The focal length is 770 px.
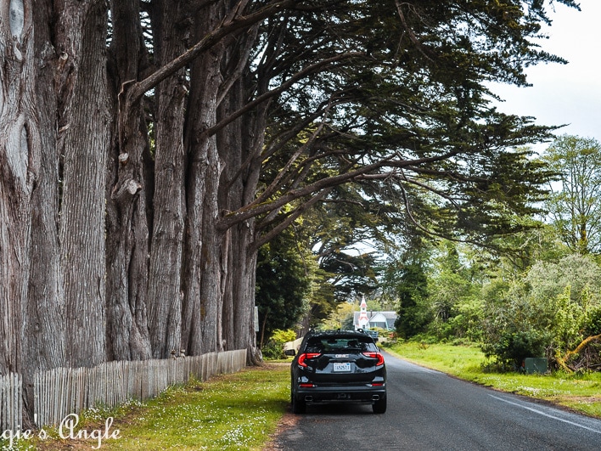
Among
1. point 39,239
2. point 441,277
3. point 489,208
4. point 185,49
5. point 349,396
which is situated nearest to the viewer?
point 39,239

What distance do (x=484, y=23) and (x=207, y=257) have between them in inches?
487

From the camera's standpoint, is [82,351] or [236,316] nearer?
[82,351]

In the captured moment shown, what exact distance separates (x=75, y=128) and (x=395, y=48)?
7.61 meters

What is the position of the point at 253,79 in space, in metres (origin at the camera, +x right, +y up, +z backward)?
(-1.79, 5.55, -29.37)

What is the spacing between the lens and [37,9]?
1104 centimetres

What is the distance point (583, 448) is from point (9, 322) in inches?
276

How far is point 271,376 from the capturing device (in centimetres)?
2557

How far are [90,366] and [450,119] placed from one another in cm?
1148

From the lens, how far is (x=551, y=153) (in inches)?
2181

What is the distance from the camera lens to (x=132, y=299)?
16.8 meters

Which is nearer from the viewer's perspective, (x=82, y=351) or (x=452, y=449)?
(x=452, y=449)

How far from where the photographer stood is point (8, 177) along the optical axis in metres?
8.93

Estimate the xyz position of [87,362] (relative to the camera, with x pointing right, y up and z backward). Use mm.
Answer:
(-3490, -2243, -12711)

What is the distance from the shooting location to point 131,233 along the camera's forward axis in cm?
1627

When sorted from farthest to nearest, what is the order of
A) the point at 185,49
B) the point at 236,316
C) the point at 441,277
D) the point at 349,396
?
1. the point at 441,277
2. the point at 236,316
3. the point at 185,49
4. the point at 349,396

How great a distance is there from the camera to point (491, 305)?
27879mm

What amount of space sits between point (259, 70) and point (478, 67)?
1404 centimetres

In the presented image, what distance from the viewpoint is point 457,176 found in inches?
866

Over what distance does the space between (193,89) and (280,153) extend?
9.93 m

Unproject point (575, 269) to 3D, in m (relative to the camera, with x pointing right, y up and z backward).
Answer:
(15.53, -2.49, -43.36)

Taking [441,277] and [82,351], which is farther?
[441,277]

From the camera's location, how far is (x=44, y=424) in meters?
9.66
